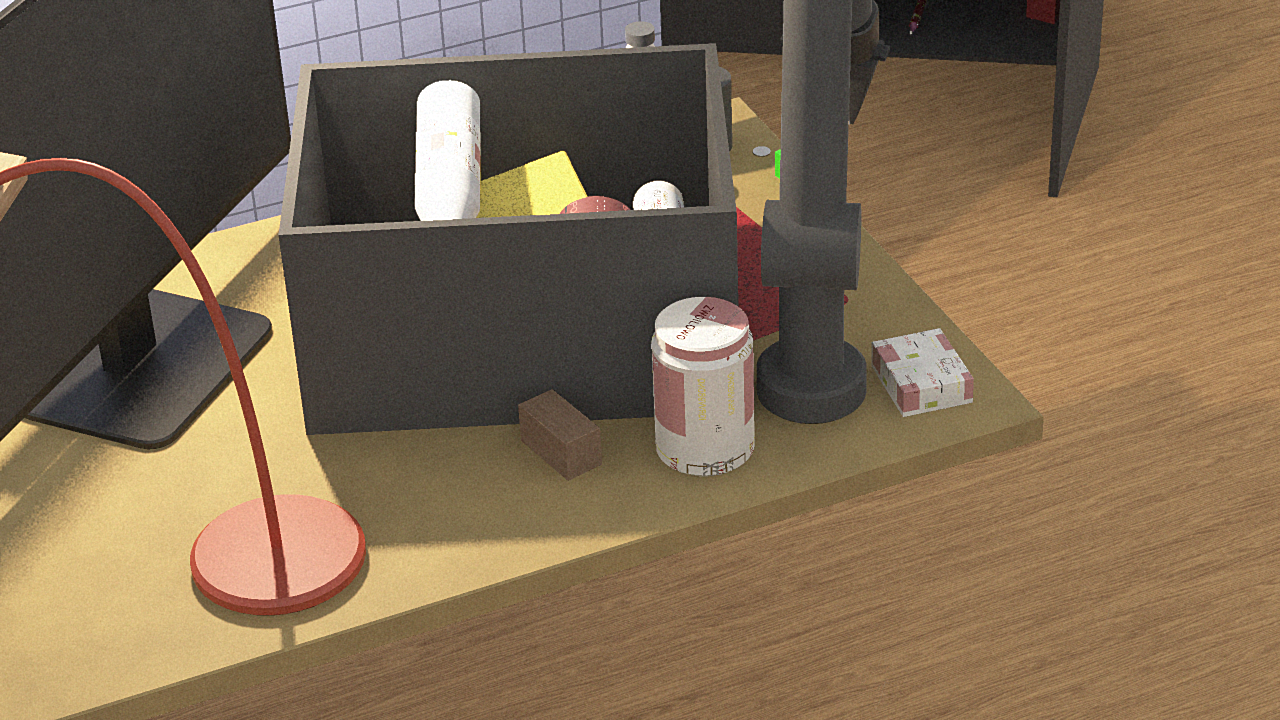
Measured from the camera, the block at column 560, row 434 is 2.37 m away.
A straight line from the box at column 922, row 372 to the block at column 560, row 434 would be 0.34 m long.
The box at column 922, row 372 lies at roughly 2.45 m from the camera.
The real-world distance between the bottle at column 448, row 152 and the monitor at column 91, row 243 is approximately 0.34 m.
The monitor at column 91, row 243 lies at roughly 2.40 m from the camera.
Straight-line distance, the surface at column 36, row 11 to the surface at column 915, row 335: 0.85 m.
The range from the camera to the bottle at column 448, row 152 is 2.47 m.
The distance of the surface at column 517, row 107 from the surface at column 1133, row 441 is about 1.20 m.
